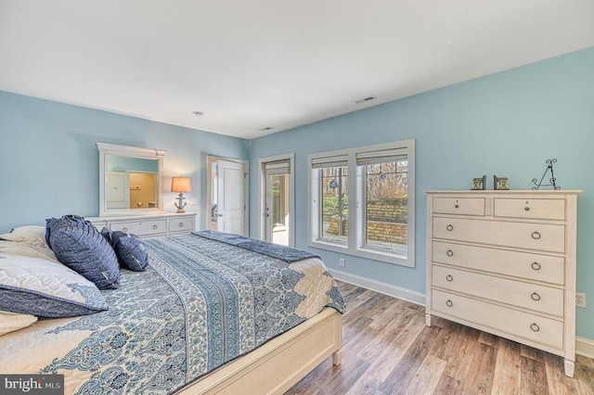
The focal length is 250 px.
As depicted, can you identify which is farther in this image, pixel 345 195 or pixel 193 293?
pixel 345 195

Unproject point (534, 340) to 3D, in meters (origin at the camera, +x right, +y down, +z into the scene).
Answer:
(1.81, 1.09, 1.88)

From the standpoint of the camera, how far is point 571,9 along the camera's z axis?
1.56 meters

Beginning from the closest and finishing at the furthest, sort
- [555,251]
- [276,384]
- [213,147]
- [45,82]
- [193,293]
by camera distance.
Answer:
1. [193,293]
2. [276,384]
3. [555,251]
4. [45,82]
5. [213,147]

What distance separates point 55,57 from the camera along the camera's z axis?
2.11 meters

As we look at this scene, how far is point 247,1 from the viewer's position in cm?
151

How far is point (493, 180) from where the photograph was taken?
2.37m

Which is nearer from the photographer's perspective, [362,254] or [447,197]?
[447,197]

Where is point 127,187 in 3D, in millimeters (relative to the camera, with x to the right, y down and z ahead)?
(-2488, -143, 3621)

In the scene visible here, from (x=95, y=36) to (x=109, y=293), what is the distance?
1858mm

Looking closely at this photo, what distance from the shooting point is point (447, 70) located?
7.64ft

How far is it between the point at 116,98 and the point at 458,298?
14.0ft

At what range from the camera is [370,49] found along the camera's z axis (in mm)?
1990

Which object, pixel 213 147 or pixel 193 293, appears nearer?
pixel 193 293

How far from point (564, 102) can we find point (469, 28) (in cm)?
117

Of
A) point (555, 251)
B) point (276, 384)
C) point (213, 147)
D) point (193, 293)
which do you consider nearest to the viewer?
point (193, 293)

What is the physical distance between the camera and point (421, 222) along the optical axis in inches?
114

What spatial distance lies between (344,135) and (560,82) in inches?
84.8

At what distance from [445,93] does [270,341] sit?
2.94 meters

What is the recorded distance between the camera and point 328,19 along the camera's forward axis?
1651mm

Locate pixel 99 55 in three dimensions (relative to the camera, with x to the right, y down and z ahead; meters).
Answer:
(-1.65, -1.19, 2.07)

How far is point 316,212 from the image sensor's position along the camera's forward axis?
161 inches

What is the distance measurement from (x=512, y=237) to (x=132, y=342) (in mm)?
2601
